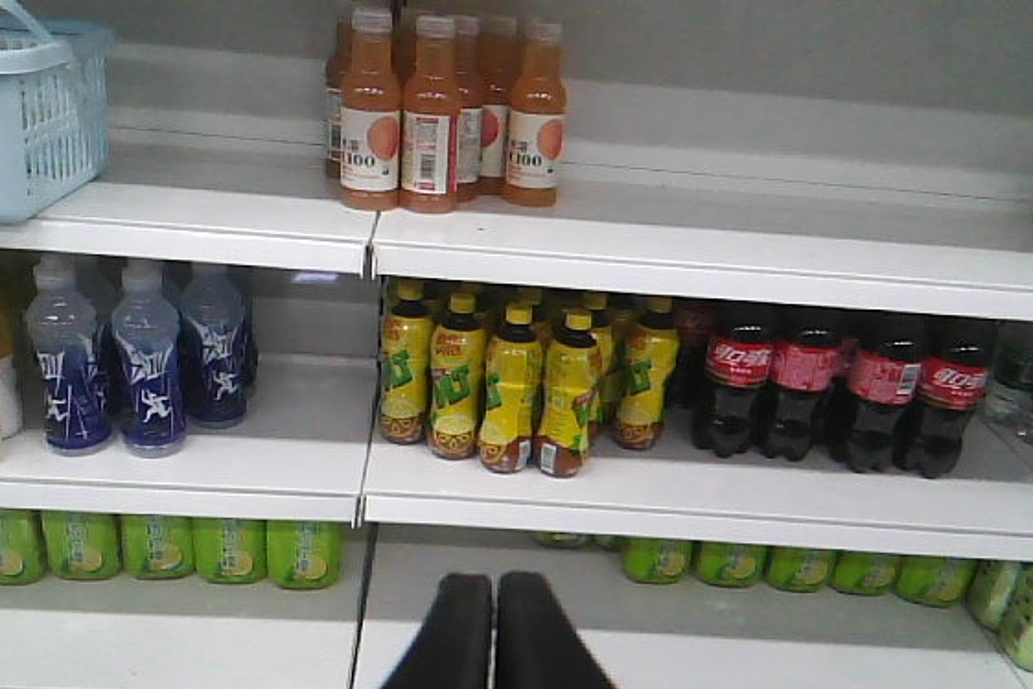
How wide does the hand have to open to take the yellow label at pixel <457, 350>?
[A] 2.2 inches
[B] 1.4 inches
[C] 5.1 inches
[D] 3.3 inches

[A]

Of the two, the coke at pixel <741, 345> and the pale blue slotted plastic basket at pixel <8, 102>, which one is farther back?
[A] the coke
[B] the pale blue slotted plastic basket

[A]

